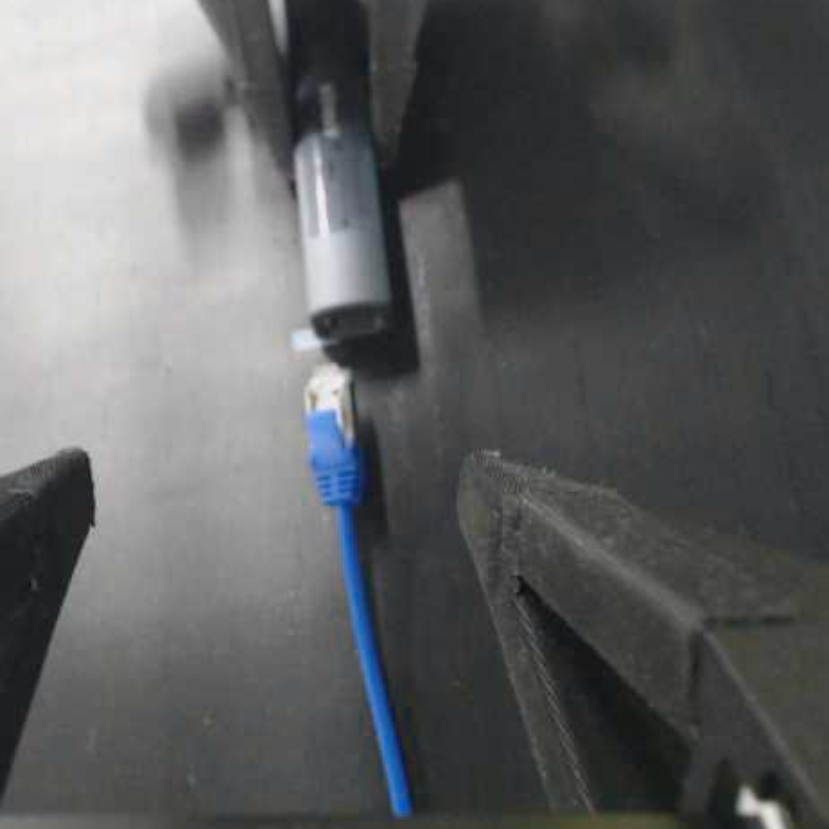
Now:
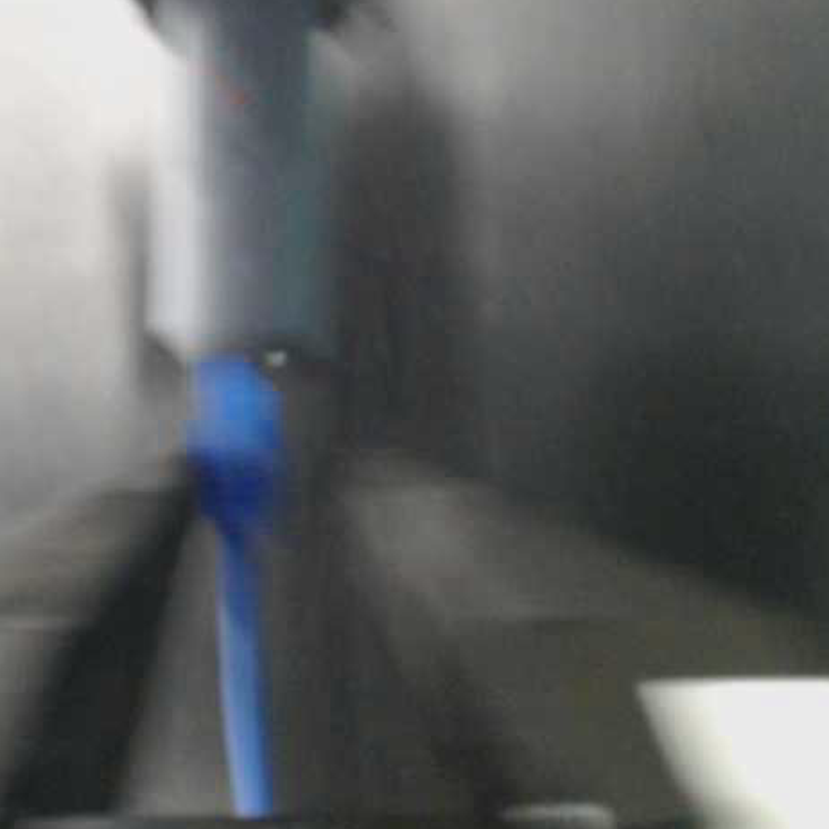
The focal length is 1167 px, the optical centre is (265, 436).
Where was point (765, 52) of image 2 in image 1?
[665, 97]
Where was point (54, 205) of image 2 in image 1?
[194, 251]
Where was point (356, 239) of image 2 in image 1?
[396, 246]
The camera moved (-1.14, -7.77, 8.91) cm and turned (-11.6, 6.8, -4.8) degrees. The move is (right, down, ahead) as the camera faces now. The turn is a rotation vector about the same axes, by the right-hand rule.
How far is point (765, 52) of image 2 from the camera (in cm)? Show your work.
Same point in image 1: (665, 97)
Lens distortion: small
Without the rotation = (665, 97) rotated by (11.6, -6.8, 4.8) degrees = (579, -129)
Disparity in x = 579 - 765 = -186 px
Pixels from centre = 579 - 265 = 314 px
Depth = (focal length * move right - pixels from centre * move ahead) / disparity = (1167 * (-1.14) - 314 * 8.91) / (-186) = (-1330.38 - 2797.74) / (-186) = -4128.12 / (-186) = 22.2 cm
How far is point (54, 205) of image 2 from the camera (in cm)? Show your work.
Same point in image 1: (194, 251)
Lens distortion: small
Without the rotation = (194, 251) rotated by (11.6, -6.8, 4.8) degrees = (72, -19)
Disparity in y = -19 - 205 = -224 px
Pixels from centre = -19 - 436 = -455 px
Depth = (focal length * move down - pixels from centre * move ahead) / disparity = (1167 * (-7.77) - (-455) * 8.91) / (-224) = (-9067.59 - (-4054.05)) / (-224) = -5013.54 / (-224) = 22.4 cm
